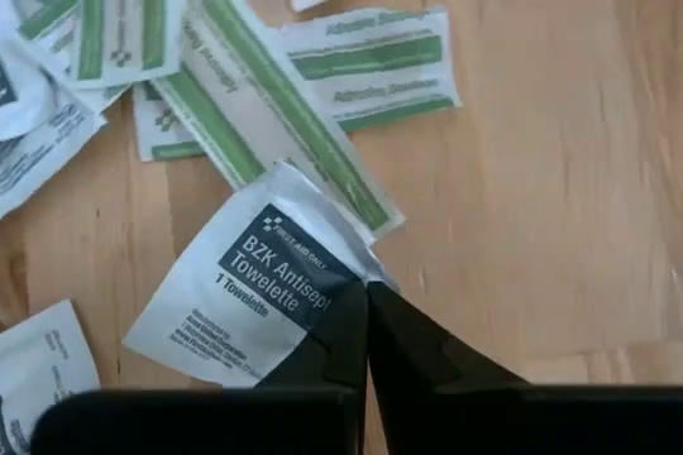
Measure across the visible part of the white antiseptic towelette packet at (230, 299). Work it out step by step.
Physical size ~ 5.5 cm
Opposite edges: (154, 359), (340, 214)
Apparent size = sqrt((340 - 154)**2 + (359 - 214)**2) = 236 px
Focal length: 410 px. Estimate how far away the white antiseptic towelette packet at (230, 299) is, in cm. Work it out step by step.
Distance from the camera = focal length * physical size / apparent size = 410 * 5.5 / 236 = 9.6 cm
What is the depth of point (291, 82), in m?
0.092
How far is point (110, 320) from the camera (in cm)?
9.6
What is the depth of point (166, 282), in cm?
9.4
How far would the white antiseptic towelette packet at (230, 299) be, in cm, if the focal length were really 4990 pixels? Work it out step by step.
Distance from the camera = focal length * physical size / apparent size = 4990 * 5.5 / 236 = 116.3 cm
